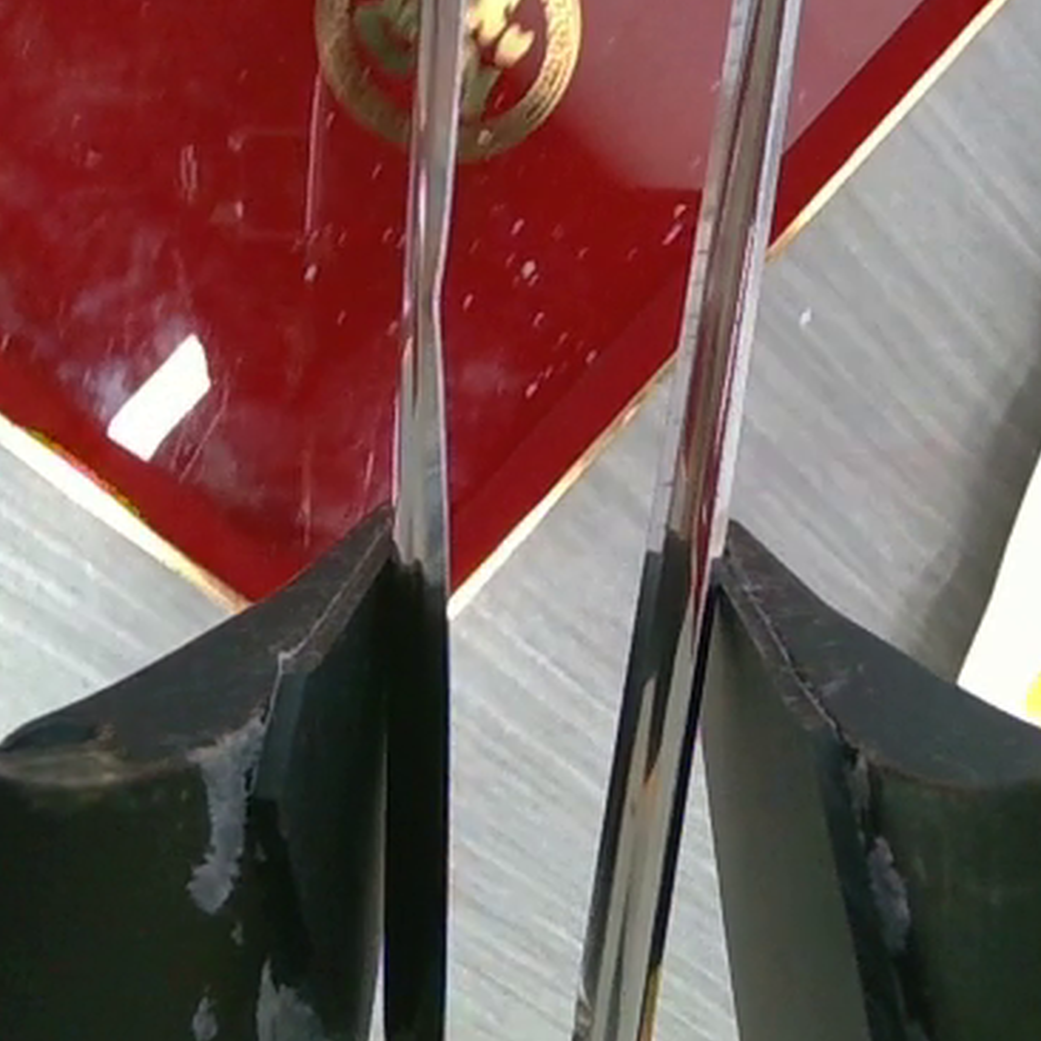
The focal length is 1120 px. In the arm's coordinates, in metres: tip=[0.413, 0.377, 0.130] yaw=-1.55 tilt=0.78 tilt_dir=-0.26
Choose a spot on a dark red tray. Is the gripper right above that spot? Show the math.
Dark red tray: pixel (63, 112)
Spot straight below the gripper: (440, 423)
Offset right in the picture ≈ -0.075 m
Offset up in the picture ≈ 0.065 m
Picture right, in the arm's axes = (cos(yaw), sin(yaw)) = (cos(-1.55), sin(-1.55)) = (0.021, -1.000)
Picture up, in the arm's axes = (-sin(yaw), cos(yaw)) = (1.000, 0.021)
Move = offset right × picture right + offset up × picture up = -0.075 × (0.021, -1.000) + 0.065 × (1.000, 0.021) = (0.063, 0.076) m
New position = tip + move = (0.413, 0.377) + (0.063, 0.076) = (0.476, 0.453) m
Length of the move = √(0.063² + 0.076²) = 0.099 m
Lined up (within 0.02 m)? 0.099 ≥ 0.02, so no
